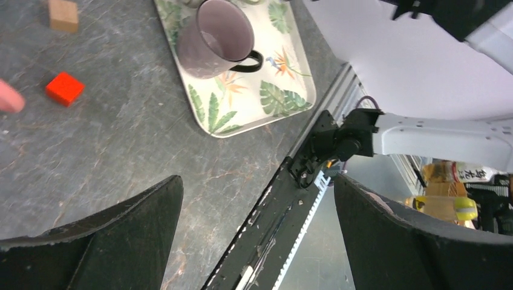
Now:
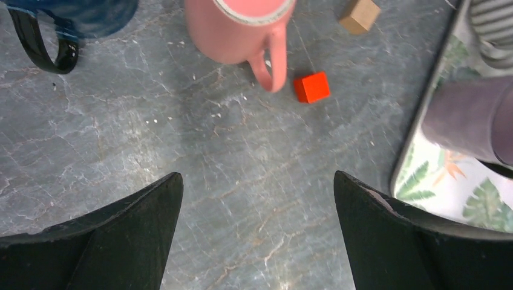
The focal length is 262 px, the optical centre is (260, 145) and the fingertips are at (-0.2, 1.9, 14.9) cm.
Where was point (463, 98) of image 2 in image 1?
[185, 36]
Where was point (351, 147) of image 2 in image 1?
[145, 116]
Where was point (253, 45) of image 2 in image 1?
out of view
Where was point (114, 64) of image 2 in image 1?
out of view
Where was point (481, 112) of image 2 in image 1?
[196, 37]
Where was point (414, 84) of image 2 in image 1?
[159, 46]
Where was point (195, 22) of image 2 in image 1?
out of view
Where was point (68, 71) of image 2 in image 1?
out of view
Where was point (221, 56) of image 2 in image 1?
out of view
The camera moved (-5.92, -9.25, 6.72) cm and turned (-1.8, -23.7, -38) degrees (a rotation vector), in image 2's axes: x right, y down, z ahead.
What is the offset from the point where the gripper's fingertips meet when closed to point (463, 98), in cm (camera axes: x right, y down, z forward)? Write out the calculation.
Match in image 1: (185, 36)
Lens distortion: small
Corrected for the turn = (185, 36) rotated by (1.8, 23.7, 38) degrees = (377, 35)
Parallax in x = 377 - 463 = -86 px
Pixels from centre = 377 - 260 = 117 px
Depth = (focal length * move right - pixels from centre * move ahead) / parallax = (262 * (-5.92) - 117 * 6.72) / (-86) = (-1551.04 - 786.24) / (-86) = -2337.28 / (-86) = 27.2 cm
Right of the camera: about 21.3 cm
Down from the camera: about -5.0 cm
From the fingertips = (right, down, depth) - fingertips = (21.3, -5.0, 27.2) - (-0.2, 1.9, 14.9) = (21.5, -6.9, 12.3) cm
If I closed now, would that point be between the fingertips? no
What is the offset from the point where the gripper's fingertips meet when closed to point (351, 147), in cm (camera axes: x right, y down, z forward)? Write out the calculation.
Match in image 1: (145, 116)
Lens distortion: small
Corrected for the turn = (145, 116) rotated by (1.8, 23.7, 38) degrees = (294, 83)
Parallax in y = 83 - 147 = -64 px
Pixels from centre = 83 - 145 = -62 px
Depth = (focal length * move down - pixels from centre * move ahead) / parallax = (262 * (-9.25) - (-62) * 6.72) / (-64) = (-2423.5 - (-416.64)) / (-64) = -2006.86 / (-64) = 31.4 cm
Right of the camera = (x - centre x) * depth / focal length = (351 - 260) * 31.4 / 262 = 10.9 cm
Down from the camera = (y - centre y) * depth / focal length = (147 - 145) * 31.4 / 262 = 0.2 cm
From the fingertips = (right, down, depth) - fingertips = (10.9, 0.2, 31.4) - (-0.2, 1.9, 14.9) = (11.1, -1.7, 16.5) cm
If I closed now, would that point be between the fingertips? no
